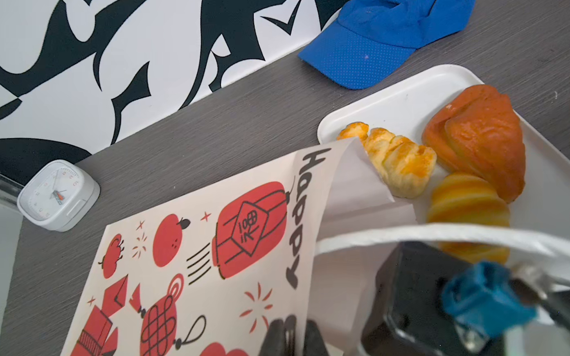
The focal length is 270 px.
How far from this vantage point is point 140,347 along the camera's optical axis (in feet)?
0.535

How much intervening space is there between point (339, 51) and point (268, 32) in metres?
0.160

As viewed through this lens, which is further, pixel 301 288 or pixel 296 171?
pixel 296 171

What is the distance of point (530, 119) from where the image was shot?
32.2 centimetres

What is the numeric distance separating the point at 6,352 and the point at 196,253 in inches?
15.44

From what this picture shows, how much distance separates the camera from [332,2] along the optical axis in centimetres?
51.2

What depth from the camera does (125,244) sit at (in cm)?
22.5

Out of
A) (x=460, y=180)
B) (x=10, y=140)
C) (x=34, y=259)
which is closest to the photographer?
(x=460, y=180)

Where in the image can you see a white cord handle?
(441, 235)

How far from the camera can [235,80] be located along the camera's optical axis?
54.8cm

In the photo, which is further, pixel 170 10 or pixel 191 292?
pixel 170 10

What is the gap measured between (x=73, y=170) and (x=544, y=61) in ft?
2.264

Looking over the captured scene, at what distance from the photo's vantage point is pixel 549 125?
312mm

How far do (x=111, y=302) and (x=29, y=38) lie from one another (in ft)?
1.331

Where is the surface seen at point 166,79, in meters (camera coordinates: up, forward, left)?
(0.166, 0.503, 0.214)

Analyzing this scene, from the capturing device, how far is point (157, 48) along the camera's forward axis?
465 mm

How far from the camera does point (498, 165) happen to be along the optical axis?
272 mm

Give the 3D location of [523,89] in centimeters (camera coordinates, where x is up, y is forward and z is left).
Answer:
(10.6, 34.4, -30.6)
